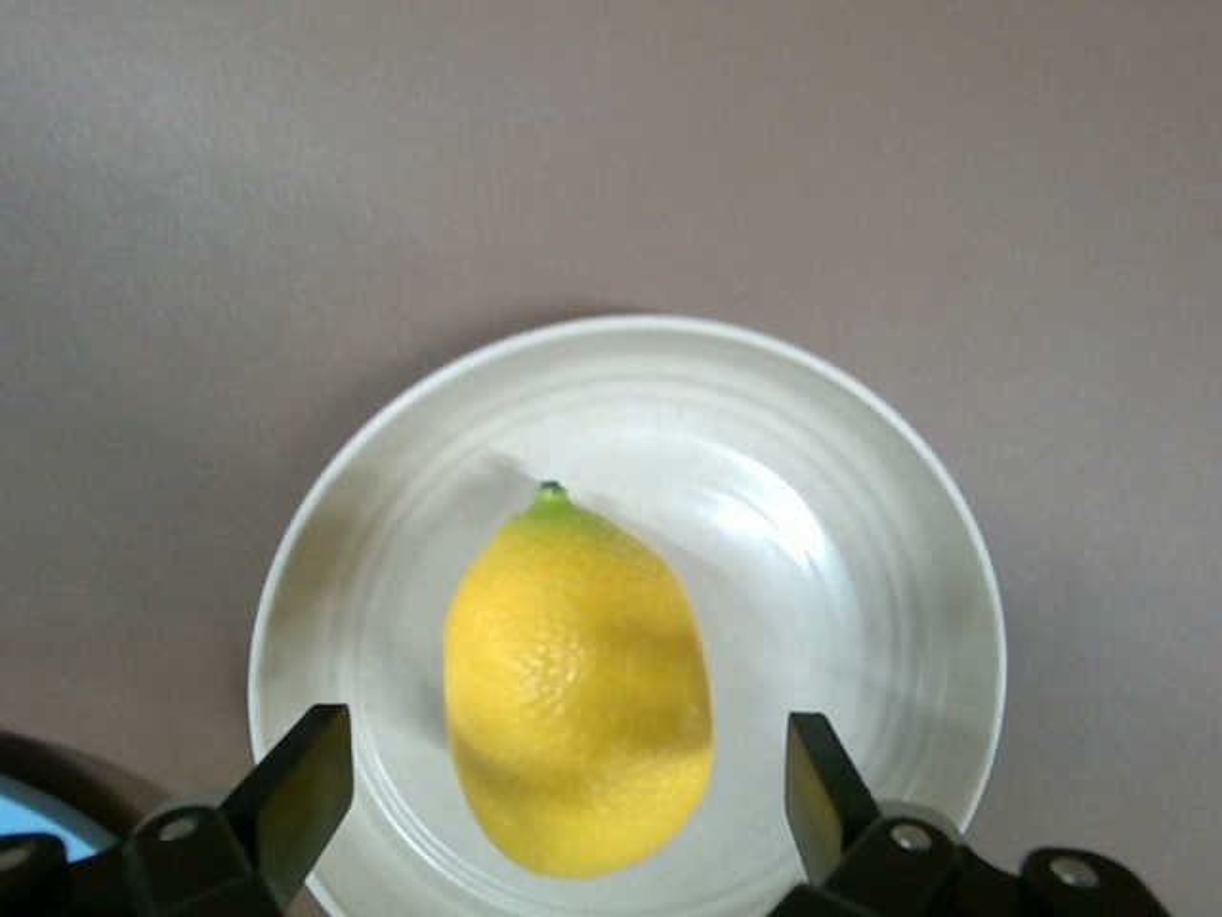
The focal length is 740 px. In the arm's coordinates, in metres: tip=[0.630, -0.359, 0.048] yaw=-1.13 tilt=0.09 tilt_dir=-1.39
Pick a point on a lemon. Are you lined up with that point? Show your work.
Lemon: at (579, 715)
Going straight down, the gripper lands at: (570, 746)
Offset right in the image: about 0.002 m
Offset up in the image: about 0.009 m
Image right, in the arm's axes = (cos(yaw), sin(yaw)) = (cos(-1.13), sin(-1.13)) = (0.427, -0.904)
Image up, in the arm's axes = (-sin(yaw), cos(yaw)) = (0.904, 0.427)
Move = offset right * image right + offset up * image up = 0.002 * (0.427, -0.904) + 0.009 * (0.904, 0.427) = (0.009, 0.002) m
Target = tip + move = (0.630, -0.359) + (0.009, 0.002) = (0.639, -0.357) m
Length of the move = sqrt(0.009^2 + 0.002^2) = 0.009 m
Lined up (within 0.02 m)? 0.009 < 0.02, so yes
